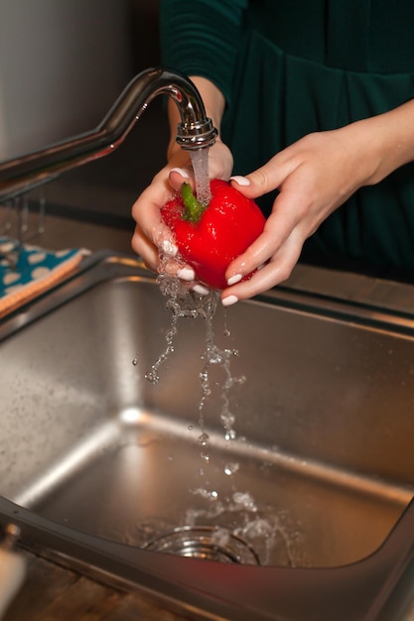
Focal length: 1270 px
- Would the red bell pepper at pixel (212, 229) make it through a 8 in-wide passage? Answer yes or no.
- Yes.
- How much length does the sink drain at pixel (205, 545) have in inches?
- 4.0 in.
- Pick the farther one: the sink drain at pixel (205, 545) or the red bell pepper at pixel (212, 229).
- The sink drain.
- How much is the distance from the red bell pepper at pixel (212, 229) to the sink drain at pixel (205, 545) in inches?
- 13.7 in.
